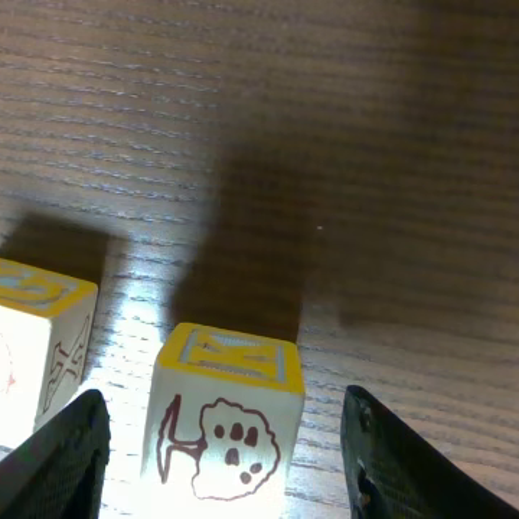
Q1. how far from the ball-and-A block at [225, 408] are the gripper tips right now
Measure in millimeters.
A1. approx. 9mm

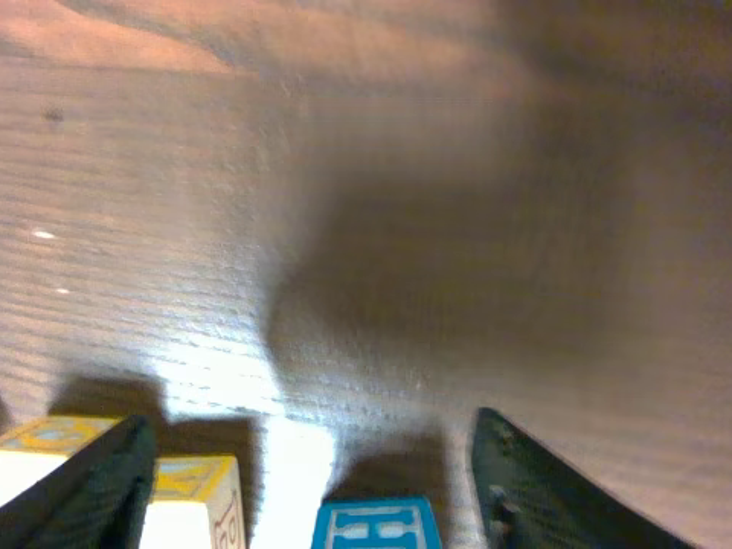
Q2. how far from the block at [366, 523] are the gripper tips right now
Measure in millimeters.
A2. approx. 43mm

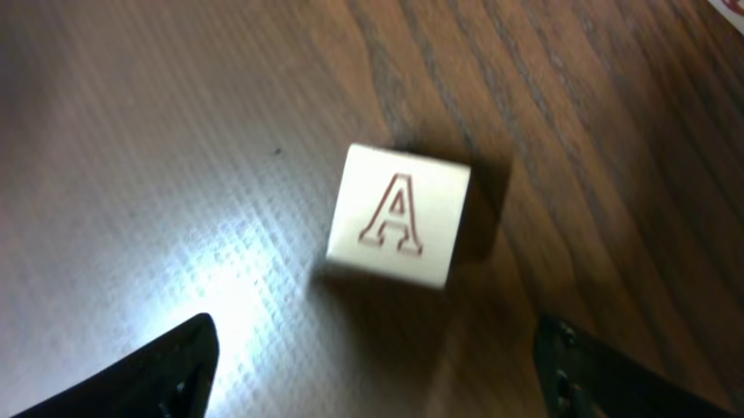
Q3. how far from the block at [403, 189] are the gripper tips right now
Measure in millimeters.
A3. approx. 40mm

